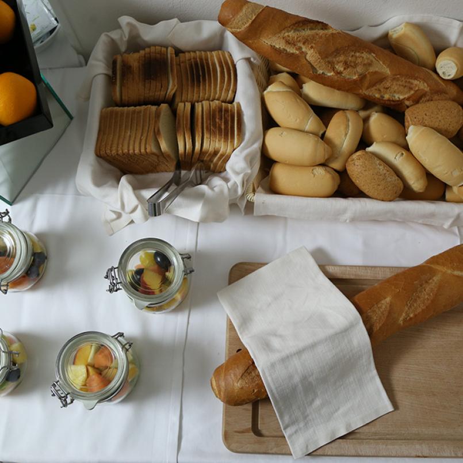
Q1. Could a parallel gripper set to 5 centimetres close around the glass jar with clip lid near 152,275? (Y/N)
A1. N

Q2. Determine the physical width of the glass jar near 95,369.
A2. 10.7 centimetres

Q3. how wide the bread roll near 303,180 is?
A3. 4.6 centimetres wide.

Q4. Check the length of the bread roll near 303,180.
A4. Estimated 11.1 centimetres.

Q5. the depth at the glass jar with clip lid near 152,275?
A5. Depth: 109.3 centimetres.

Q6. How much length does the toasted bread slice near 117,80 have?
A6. About 8.4 centimetres, I think.

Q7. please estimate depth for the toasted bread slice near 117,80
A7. Somewhere near 118.1 centimetres.

